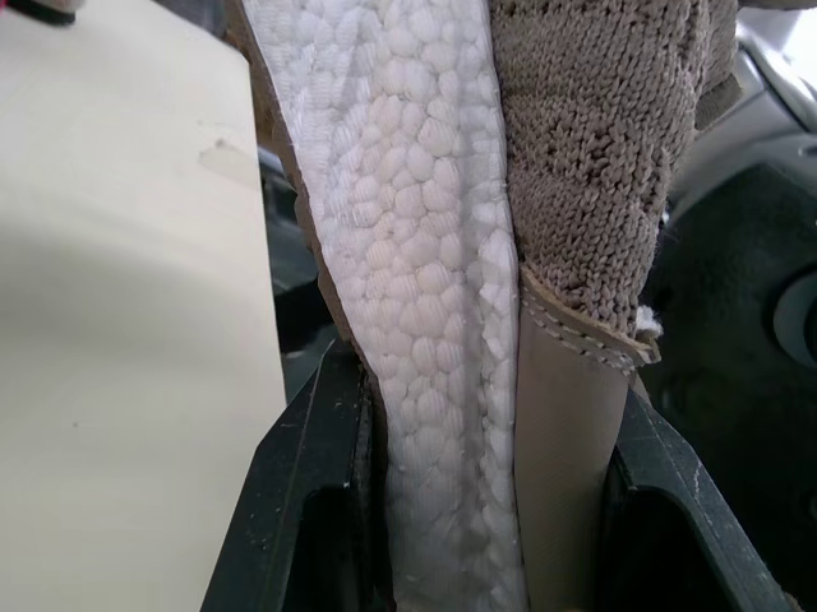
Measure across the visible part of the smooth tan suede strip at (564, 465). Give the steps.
True size ≈ 1.1 cm
Edge pixels: (514, 462), (606, 468)
Size in pixels = √((606 - 514)² + (468 - 462)²) = 92 px
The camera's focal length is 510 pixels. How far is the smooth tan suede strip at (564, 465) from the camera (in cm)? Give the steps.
Distance from the camera = focal length × true size / size in pixels = 510 × 1.1 / 92 = 6.1 cm
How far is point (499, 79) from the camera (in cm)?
6.2
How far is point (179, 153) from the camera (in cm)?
41.2
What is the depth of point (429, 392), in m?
0.062
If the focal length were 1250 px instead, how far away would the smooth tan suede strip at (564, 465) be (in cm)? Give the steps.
Distance from the camera = focal length × true size / size in pixels = 1250 × 1.1 / 92 = 14.9 cm
